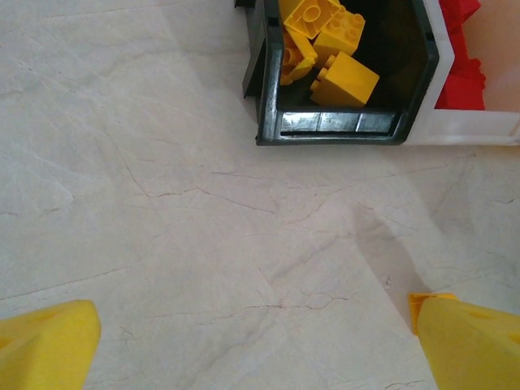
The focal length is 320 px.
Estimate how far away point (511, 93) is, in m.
0.272
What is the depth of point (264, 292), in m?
0.224
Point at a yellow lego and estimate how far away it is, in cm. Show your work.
Pixel: (345, 83)
Opposite edges: (320, 71), (367, 100)
Apparent size = sqrt((367 - 320)^2 + (100 - 71)^2) = 55 px
Physical size ≈ 4.3 cm
Distance = focal length * physical size / apparent size = 320 * 4.3 / 55 = 25.0 cm
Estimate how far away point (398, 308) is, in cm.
24.3
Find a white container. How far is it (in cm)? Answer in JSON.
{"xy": [491, 30], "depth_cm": 28.7}
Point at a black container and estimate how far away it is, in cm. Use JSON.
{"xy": [398, 48], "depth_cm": 23.6}
